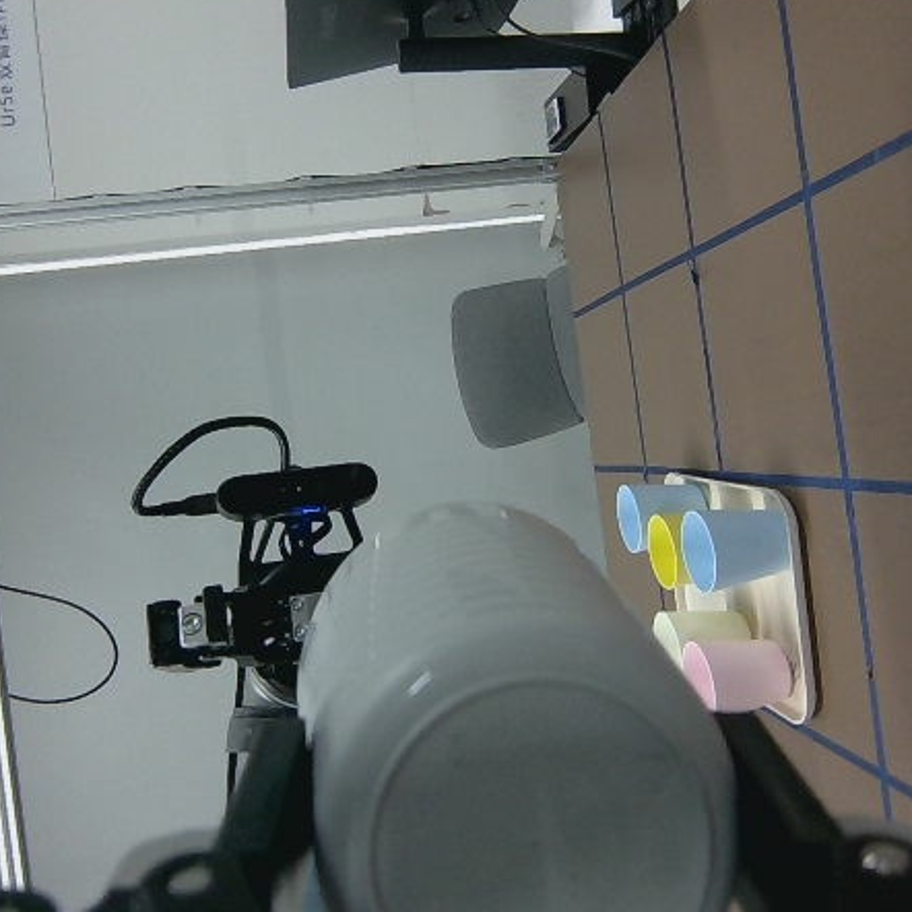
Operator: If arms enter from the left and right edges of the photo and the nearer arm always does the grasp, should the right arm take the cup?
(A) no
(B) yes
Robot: (B) yes
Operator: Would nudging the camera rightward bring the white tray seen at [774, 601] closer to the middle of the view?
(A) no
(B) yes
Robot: (B) yes
